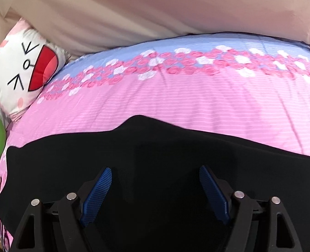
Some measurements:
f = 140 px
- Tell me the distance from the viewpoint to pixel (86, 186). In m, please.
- 0.081 m
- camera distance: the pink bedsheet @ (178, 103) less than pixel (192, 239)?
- No
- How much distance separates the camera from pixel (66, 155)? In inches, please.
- 5.7 in
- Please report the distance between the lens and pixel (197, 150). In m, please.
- 0.121 m
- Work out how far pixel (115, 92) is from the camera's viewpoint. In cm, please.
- 25.3 cm
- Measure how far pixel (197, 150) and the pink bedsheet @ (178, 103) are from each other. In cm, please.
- 9.2 cm
